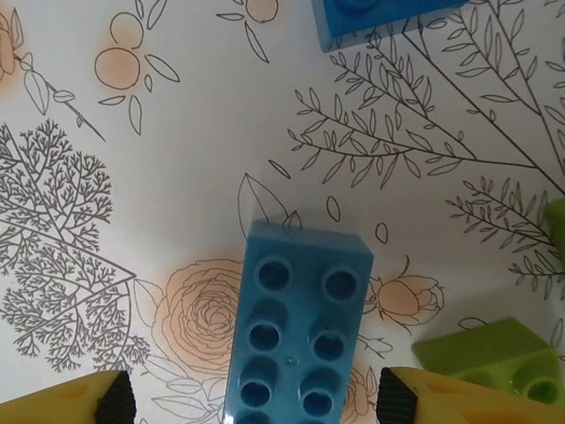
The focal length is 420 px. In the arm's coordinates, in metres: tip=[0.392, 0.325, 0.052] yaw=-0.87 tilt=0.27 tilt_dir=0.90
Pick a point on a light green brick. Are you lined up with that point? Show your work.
Light green brick: pixel (491, 359)
Going straight down, the gripper lands at: (258, 357)
Offset right in the picture ≈ 0.061 m
Offset up in the picture ≈ -0.003 m
Picture right, in the arm's axes = (cos(yaw), sin(yaw)) = (cos(-0.87), sin(-0.87)) = (0.645, -0.764)
Picture up, in the arm's axes = (-sin(yaw), cos(yaw)) = (0.764, 0.645)
Move = offset right × picture right + offset up × picture up = 0.061 × (0.645, -0.764) + (-0.003) × (0.764, 0.645) = (0.037, -0.049) m
Goal = tip + move = (0.392, 0.325) + (0.037, -0.049) = (0.429, 0.276) m
Distance to move = √(0.037² + (-0.049)²) = 0.061 m
Lined up (within 0.02 m)? 0.061 ≥ 0.02, so no
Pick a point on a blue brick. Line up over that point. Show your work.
Blue brick: pixel (297, 342)
Going straight down, the gripper lands at: (258, 357)
Offset right in the picture ≈ 0.010 m
Offset up in the picture ≈ 0.004 m
Picture right, in the arm's axes = (cos(yaw), sin(yaw)) = (cos(-0.87), sin(-0.87)) = (0.645, -0.764)
Picture up, in the arm's axes = (-sin(yaw), cos(yaw)) = (0.764, 0.645)
Move = offset right × picture right + offset up × picture up = 0.010 × (0.645, -0.764) + 0.004 × (0.764, 0.645) = (0.010, -0.005) m
Goal = tip + move = (0.392, 0.325) + (0.010, -0.005) = (0.402, 0.320) m
Distance to move = √(0.010² + (-0.005)²) = 0.011 m
Lined up before the move (within 0.02 m)? 0.011 < 0.02, so yes
